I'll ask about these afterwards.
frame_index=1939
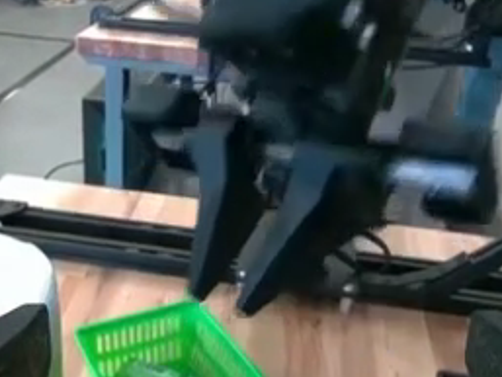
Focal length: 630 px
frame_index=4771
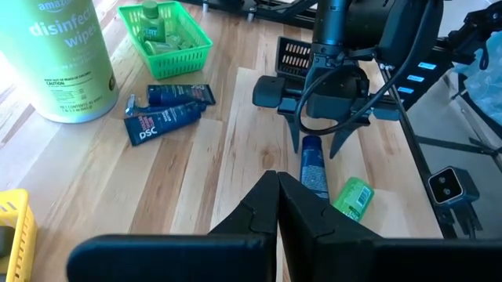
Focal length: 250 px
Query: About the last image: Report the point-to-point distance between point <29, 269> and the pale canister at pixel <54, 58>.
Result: approx. 8.4 inches
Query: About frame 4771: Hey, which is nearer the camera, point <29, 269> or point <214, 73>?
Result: point <29, 269>
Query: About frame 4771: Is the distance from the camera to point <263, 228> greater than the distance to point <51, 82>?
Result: no
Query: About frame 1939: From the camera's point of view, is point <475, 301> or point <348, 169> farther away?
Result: point <475, 301>
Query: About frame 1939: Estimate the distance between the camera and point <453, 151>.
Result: approx. 10.0 inches
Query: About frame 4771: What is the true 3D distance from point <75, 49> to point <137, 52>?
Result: approx. 7.7 inches
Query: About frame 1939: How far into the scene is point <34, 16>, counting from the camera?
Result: approx. 214.9 inches
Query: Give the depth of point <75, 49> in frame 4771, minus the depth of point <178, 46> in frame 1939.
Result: -58.8 inches
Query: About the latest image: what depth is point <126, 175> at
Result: approx. 12.5 inches
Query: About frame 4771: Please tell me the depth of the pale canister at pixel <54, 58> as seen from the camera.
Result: approx. 10.6 inches
